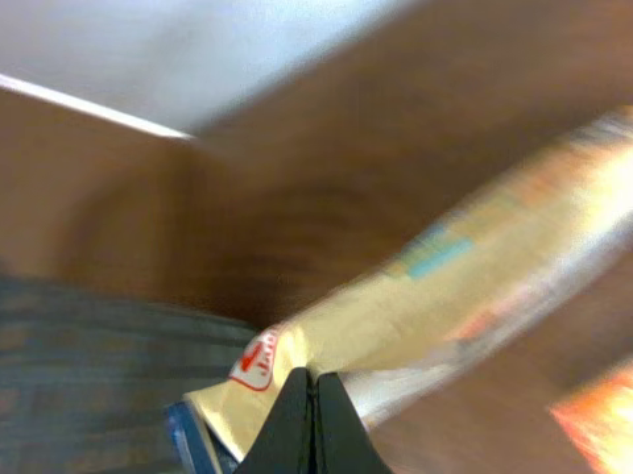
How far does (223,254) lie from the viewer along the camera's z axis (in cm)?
62.8

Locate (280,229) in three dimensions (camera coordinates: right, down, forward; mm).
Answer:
(-44, -9, 522)

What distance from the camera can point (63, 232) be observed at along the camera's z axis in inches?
22.57

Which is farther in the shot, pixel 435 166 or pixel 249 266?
pixel 249 266

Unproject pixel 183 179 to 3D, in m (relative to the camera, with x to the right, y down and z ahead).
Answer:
(-0.218, -0.094, 0.704)

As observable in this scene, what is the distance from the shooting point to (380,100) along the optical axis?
16.83 inches

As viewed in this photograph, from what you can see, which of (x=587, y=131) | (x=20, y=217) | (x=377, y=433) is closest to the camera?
(x=587, y=131)

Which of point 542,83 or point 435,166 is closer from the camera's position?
point 542,83

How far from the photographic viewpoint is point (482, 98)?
0.33m

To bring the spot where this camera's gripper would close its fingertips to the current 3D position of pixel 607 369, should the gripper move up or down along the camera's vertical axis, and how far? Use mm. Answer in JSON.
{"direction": "down", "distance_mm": 38}

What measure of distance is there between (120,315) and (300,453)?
299mm

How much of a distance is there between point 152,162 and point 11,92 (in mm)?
200

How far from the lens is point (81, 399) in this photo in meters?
0.29

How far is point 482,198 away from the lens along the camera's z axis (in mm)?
313

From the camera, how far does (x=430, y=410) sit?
0.31m

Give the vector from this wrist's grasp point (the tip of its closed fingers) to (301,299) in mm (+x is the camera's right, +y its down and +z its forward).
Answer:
(-16, 33, 364)

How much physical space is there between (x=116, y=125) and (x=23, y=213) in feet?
0.63

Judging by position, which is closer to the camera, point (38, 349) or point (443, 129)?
point (38, 349)

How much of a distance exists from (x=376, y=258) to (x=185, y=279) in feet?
1.26

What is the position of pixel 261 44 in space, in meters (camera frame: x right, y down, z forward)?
(-0.064, -0.226, 0.501)

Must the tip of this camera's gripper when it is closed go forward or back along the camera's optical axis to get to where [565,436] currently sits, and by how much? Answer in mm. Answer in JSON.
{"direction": "forward", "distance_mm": 144}

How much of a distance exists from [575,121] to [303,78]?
1.186ft

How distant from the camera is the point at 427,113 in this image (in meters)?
0.37

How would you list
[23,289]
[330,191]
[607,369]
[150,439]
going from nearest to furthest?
1. [607,369]
2. [23,289]
3. [150,439]
4. [330,191]

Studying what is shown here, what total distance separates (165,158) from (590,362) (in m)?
0.64

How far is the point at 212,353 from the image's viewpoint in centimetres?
35.3

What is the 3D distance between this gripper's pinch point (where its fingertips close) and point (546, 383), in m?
0.22
